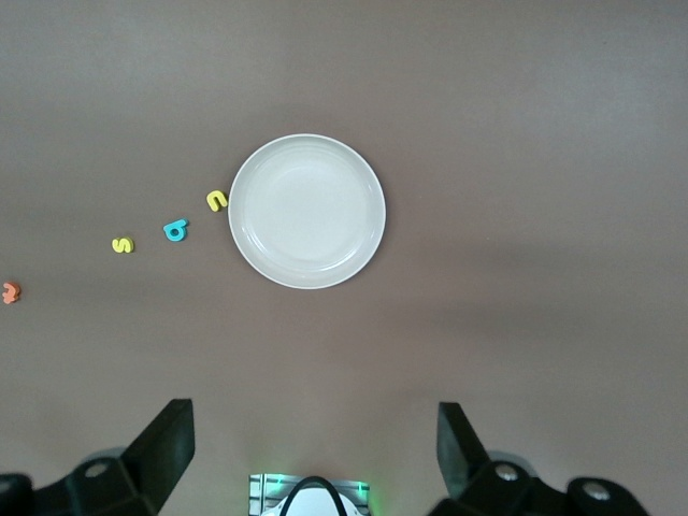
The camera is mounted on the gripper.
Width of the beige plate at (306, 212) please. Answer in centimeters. 20.1
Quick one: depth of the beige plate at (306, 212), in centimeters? 54.7
